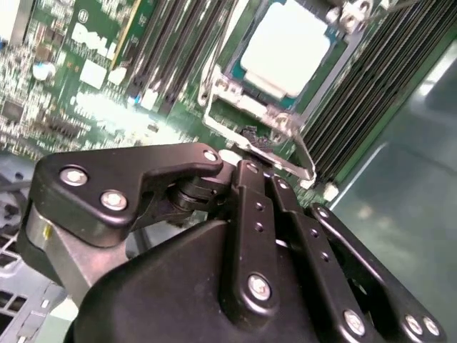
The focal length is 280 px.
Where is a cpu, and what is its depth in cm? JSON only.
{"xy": [285, 52], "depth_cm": 16.6}
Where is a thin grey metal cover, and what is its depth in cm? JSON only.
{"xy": [208, 107], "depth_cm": 18.1}
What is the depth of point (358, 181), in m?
0.201
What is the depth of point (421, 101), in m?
0.183
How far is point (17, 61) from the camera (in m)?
0.166
